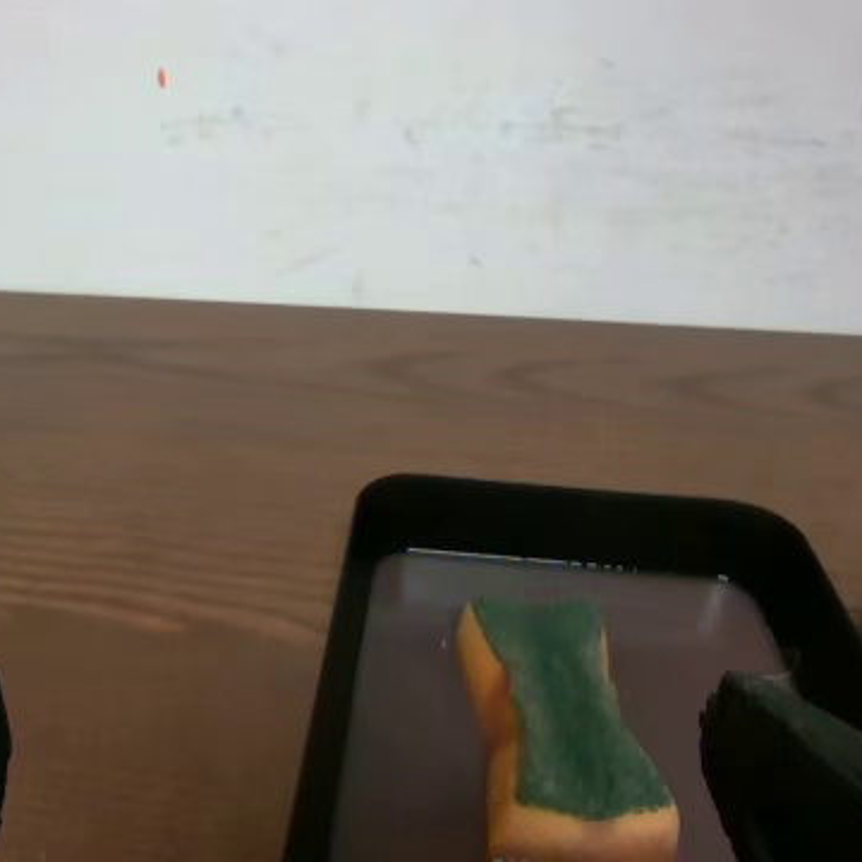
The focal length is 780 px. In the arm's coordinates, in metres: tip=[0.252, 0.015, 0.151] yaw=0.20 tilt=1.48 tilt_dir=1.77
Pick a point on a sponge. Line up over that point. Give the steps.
Sponge: at (578, 798)
Spot straight below the gripper: below the image
Gap right in the image ~ 0.070 m
Gap up in the image ~ 0.077 m
Image right, in the arm's axes = (cos(yaw), sin(yaw)) = (cos(0.20), sin(0.20)) = (0.980, 0.199)
Image up, in the arm's axes = (-sin(yaw), cos(yaw)) = (-0.199, 0.980)
Move = gap right * image right + gap up * image up = 0.070 * (0.980, 0.199) + 0.077 * (-0.199, 0.980) = (0.053, 0.089) m
Goal = tip + move = (0.252, 0.015) + (0.053, 0.089) = (0.305, 0.104) m
Distance to move = sqrt(0.053**2 + 0.089**2) = 0.104 m
Already lined up (within 0.02 m)? 0.104 >= 0.02, so no
